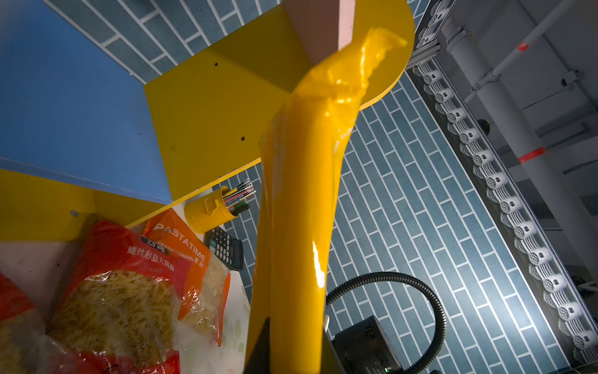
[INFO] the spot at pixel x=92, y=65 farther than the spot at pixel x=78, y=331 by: 4.0 centimeters
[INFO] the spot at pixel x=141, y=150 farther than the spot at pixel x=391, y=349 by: 5.2 centimeters
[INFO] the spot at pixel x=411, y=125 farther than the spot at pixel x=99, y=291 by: 49.2 centimeters
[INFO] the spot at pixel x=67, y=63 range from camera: 23.0 centimeters
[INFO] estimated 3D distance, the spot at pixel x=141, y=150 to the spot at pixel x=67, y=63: 10.2 centimeters
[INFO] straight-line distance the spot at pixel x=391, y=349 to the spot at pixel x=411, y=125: 73.0 centimeters
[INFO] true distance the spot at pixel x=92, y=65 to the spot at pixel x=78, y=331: 29.1 centimeters
